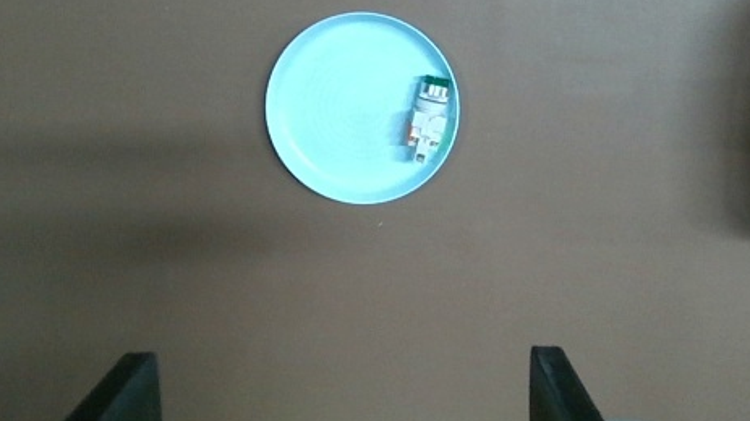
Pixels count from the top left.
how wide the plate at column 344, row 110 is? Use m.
The plate at column 344, row 110: about 0.186 metres.
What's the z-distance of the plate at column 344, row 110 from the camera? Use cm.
About 61.4 centimetres.
